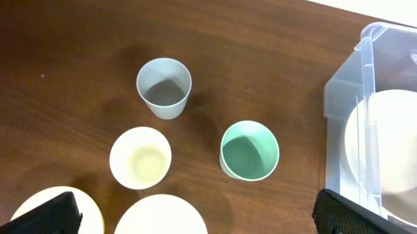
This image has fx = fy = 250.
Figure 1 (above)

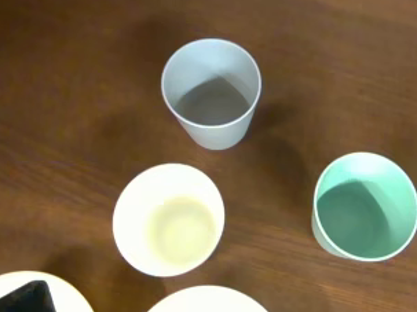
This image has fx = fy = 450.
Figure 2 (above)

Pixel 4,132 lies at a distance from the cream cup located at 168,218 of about 17.9 cm.
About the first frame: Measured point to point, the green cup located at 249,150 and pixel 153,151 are 15.1 cm apart.
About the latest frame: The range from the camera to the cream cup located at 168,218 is 39.6 cm.
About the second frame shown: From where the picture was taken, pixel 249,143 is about 41.9 cm away.
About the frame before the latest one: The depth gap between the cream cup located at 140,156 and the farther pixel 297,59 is 9.6 cm.
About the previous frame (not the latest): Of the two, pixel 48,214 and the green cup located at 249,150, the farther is the green cup located at 249,150.
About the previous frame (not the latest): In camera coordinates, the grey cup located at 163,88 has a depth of 41.5 cm.
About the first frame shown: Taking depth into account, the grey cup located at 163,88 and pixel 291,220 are 28.9 cm apart.
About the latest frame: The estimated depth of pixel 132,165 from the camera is 42.3 cm.
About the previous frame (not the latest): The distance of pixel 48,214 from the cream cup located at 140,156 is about 31.4 cm.
